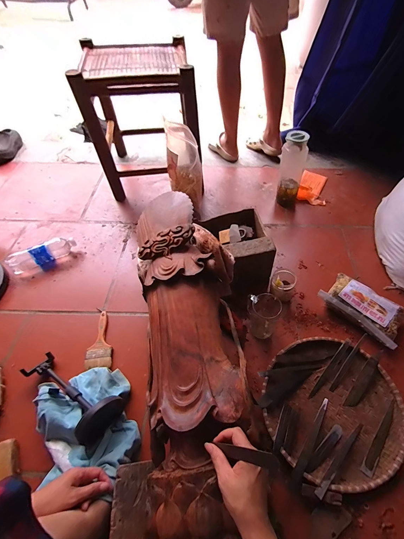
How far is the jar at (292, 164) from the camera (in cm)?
93.5
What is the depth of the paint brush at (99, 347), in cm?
69.9
